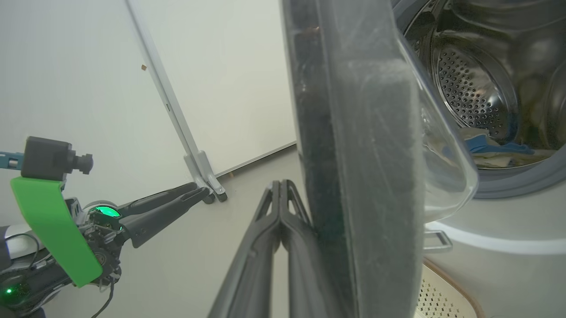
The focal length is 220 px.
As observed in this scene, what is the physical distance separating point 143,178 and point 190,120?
0.351 metres

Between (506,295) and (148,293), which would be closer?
(506,295)

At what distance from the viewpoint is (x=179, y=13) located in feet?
2.977

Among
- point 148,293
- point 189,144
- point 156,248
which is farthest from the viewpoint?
point 189,144

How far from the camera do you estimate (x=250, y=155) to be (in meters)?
1.274

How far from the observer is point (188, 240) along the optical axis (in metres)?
0.879

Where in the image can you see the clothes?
(487, 148)

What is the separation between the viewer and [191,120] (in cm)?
107.0

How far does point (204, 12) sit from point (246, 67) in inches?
11.39

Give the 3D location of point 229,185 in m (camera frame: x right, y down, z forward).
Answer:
(-0.290, 0.164, 1.208)

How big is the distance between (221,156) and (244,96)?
13.58 inches

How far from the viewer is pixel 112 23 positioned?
2.683 feet

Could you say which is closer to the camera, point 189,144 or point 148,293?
point 148,293

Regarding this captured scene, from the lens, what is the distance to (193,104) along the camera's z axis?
1052mm

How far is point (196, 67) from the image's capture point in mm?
1005

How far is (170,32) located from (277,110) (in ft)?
2.029

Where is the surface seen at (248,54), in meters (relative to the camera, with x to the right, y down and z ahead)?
(-0.167, -0.503, 1.084)

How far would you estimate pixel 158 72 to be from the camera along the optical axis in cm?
93.1
